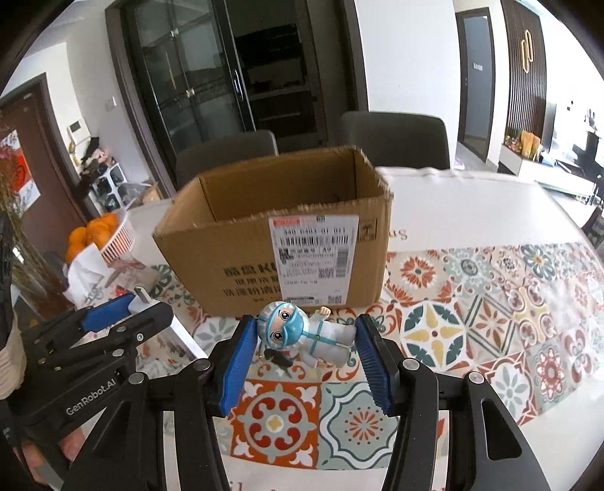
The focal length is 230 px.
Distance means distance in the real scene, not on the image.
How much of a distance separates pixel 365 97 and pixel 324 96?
1.108 ft

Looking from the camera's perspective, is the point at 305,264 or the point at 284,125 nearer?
the point at 305,264

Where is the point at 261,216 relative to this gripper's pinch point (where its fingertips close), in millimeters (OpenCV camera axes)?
(-37, -72, 56)

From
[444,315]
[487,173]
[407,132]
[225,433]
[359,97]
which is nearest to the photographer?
[225,433]

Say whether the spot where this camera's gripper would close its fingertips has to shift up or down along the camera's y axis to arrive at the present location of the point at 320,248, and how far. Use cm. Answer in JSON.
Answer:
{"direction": "up", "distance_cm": 4.7}

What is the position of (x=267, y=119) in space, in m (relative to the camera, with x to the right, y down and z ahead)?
(-0.529, -1.968, 2.797)

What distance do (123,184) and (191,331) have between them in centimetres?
182.1

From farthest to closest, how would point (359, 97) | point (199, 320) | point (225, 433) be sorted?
point (359, 97) > point (199, 320) > point (225, 433)

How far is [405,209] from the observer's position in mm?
415

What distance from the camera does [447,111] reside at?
1.004 meters

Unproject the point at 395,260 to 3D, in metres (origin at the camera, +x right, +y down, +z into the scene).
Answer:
(0.135, 0.000, 0.331)

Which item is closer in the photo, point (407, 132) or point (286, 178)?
point (286, 178)

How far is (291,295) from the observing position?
0.262 m

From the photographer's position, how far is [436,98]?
96.2 cm

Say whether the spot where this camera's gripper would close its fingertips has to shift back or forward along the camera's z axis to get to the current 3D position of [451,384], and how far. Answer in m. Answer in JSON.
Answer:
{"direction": "back", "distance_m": 0.066}

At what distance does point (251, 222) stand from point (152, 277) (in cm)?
29.0

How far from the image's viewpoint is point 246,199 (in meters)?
0.332

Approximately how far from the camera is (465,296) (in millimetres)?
265

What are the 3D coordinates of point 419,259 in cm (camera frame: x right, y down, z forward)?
(17.3, -0.1, 32.5)

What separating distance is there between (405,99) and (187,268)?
140.3cm

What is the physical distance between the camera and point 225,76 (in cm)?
104.0

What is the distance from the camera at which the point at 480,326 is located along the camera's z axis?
0.753 ft

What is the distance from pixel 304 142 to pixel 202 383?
10.016 feet

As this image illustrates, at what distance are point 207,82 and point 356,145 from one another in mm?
1157

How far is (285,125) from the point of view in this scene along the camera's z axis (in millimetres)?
2860

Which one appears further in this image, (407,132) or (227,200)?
(407,132)

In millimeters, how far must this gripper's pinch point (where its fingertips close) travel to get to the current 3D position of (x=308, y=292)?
128
